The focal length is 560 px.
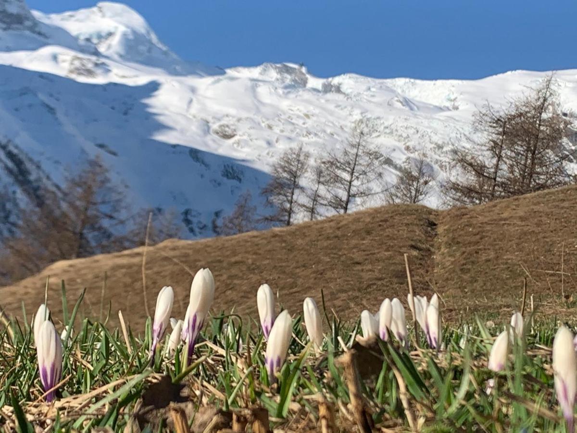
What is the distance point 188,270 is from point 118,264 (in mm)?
14869

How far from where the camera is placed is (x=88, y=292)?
1350cm

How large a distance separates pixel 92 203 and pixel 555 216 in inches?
752

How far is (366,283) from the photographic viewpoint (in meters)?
12.6

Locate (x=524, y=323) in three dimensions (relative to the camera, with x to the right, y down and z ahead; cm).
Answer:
(39, 18, 92)

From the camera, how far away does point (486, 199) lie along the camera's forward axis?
2328cm

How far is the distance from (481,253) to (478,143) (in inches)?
450

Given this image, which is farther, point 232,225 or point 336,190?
point 336,190

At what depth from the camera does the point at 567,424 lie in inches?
23.3

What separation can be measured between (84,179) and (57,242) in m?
3.38

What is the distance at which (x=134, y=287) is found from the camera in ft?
45.9

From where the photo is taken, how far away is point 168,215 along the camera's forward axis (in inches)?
1237

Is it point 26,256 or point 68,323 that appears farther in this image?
point 26,256

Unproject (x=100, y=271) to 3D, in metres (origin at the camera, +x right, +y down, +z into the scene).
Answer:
(-5.23, 1.53, 15.58)

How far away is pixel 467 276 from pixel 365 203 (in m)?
18.4

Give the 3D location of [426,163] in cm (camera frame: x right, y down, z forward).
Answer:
(962, -370, 3894)

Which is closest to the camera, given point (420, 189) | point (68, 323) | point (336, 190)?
point (68, 323)

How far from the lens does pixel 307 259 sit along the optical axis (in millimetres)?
14523

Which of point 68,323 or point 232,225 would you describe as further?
point 232,225

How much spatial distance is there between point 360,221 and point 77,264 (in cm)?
846

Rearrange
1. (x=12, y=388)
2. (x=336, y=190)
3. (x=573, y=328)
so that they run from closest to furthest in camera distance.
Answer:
(x=12, y=388) → (x=573, y=328) → (x=336, y=190)

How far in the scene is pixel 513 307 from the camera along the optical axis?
3.03 feet

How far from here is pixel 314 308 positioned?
1208 mm
